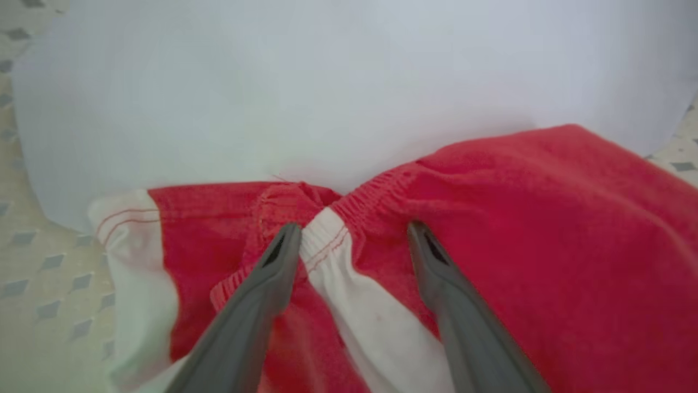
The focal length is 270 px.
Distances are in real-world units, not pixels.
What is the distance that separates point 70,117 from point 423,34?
0.152 m

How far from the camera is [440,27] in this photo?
0.108 metres

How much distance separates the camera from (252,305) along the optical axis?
0.230 ft

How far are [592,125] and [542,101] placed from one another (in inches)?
1.22

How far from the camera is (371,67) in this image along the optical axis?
114 millimetres

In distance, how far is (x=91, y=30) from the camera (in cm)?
9.6

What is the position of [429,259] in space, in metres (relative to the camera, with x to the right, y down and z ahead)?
(0.026, 0.016, 0.085)

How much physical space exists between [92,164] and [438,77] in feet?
0.515

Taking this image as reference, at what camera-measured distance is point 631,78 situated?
0.115 metres

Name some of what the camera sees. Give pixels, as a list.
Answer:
- clothing (546, 228)

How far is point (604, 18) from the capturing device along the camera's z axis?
107mm

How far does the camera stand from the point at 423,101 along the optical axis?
0.116 m

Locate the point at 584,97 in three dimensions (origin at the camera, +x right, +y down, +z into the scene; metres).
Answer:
(0.110, -0.052, 0.120)

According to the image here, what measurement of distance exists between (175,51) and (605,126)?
0.198 m

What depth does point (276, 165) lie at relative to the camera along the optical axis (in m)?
0.123
